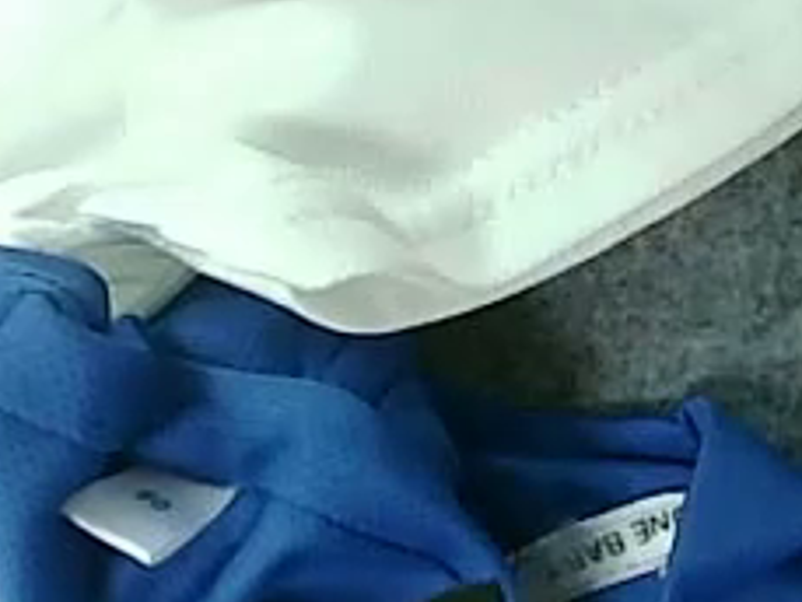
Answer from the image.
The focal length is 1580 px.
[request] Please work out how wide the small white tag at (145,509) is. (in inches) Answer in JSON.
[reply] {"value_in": 0.6}
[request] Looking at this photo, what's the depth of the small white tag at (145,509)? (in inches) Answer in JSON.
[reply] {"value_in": 7.4}
